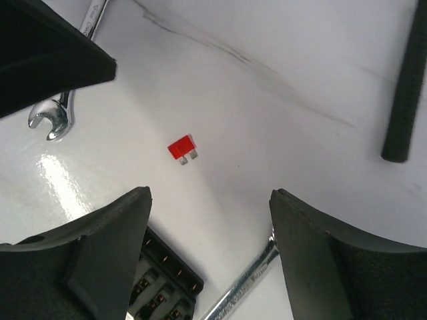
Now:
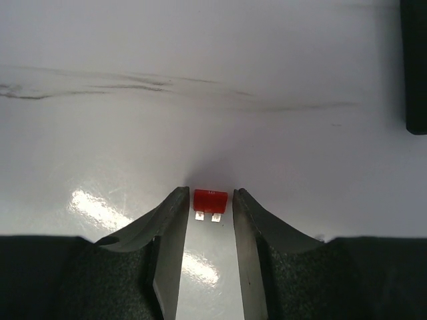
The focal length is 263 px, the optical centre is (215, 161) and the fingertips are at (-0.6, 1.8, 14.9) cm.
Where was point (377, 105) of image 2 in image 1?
[367, 134]
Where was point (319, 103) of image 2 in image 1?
[333, 115]
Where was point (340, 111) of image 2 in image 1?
[344, 127]
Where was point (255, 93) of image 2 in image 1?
[297, 91]
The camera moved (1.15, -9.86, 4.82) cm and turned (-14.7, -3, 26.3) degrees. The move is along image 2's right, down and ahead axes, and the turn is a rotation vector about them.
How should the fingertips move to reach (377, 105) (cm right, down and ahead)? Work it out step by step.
Match in image 1: (367, 134)
Lens distortion: small
With the camera's turn undone = (367, 134) rotated by (14.7, 3, -26.3) degrees = (354, -17)
Disparity in y = -17 - 105 = -122 px
Pixels from centre = -17 - 161 = -178 px
Depth = (focal length × move down - pixels from centre × move ahead) / disparity = (263 × (-9.86) - (-178) × 4.82) / (-122) = (-2593.18 - (-857.96)) / (-122) = -1735.22 / (-122) = 14.2 cm
Right of the camera ≈ 8.9 cm
Down from the camera ≈ -3.1 cm
From the fingertips = (right, down, depth) - fingertips = (8.9, -3.1, 14.2) - (-0.6, 1.8, 14.9) = (9.5, -4.9, -0.7) cm
Is that point where the fingertips would close? no
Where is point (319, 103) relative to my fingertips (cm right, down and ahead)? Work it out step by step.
Match in image 1: (333, 115)
Lens distortion: small
With the camera's turn undone = (333, 115) rotated by (14.7, 3, -26.3) degrees = (310, -19)
Disparity in y = -19 - 103 = -122 px
Pixels from centre = -19 - 161 = -180 px
Depth = (focal length × move down - pixels from centre × move ahead) / disparity = (263 × (-9.86) - (-180) × 4.82) / (-122) = (-2593.18 - (-867.6)) / (-122) = -1725.58 / (-122) = 14.1 cm
Right of the camera = (x - centre x) × depth / focal length = (319 - 215) × 14.1 / 263 = 5.6 cm
Down from the camera = (y - centre y) × depth / focal length = (103 - 161) × 14.1 / 263 = -3.1 cm
From the fingertips = (right, down, depth) - fingertips = (5.6, -3.1, 14.1) - (-0.6, 1.8, 14.9) = (6.2, -4.9, -0.8) cm
Is that point where the fingertips would close? no
